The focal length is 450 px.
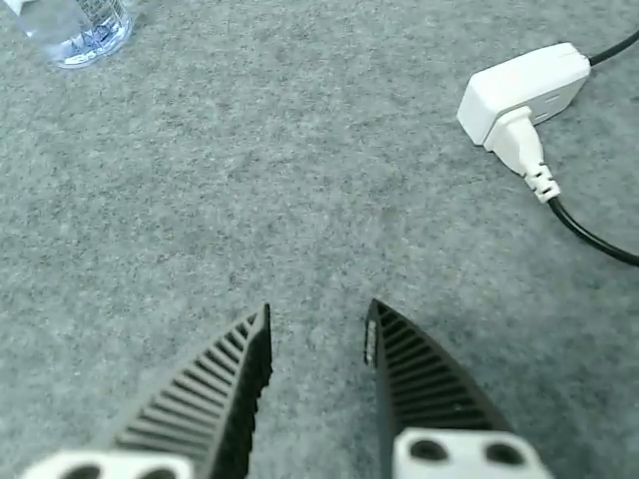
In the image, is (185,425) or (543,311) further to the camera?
(543,311)

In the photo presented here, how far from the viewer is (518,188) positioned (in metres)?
0.20

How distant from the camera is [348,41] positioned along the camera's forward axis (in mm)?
252

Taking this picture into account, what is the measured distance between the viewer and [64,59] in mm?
289

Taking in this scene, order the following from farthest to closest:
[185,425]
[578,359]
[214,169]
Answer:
[214,169]
[578,359]
[185,425]

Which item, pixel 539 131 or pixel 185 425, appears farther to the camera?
pixel 539 131

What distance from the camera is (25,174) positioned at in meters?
0.26

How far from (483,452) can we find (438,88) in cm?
19.1

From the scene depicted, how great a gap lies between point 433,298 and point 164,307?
12.0 centimetres

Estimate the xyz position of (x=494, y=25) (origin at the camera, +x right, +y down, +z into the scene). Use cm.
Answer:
(9.6, -11.0, 23.7)

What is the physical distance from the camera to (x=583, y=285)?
17.9 centimetres

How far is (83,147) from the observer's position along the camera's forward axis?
257 millimetres

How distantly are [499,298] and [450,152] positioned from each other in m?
0.07

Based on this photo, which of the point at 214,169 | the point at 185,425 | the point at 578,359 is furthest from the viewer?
the point at 214,169

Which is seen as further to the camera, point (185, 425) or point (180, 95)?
point (180, 95)

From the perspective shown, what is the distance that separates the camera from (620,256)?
0.582 feet

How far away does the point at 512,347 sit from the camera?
174 mm

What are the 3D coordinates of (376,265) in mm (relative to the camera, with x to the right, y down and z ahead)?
(29, 13, 198)

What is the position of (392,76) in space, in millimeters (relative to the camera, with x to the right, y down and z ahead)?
(43, -83, 237)

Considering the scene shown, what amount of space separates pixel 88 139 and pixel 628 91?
0.907 ft

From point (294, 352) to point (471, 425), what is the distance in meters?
0.11

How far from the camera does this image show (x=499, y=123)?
0.19m

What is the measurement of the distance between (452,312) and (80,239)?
0.18 metres
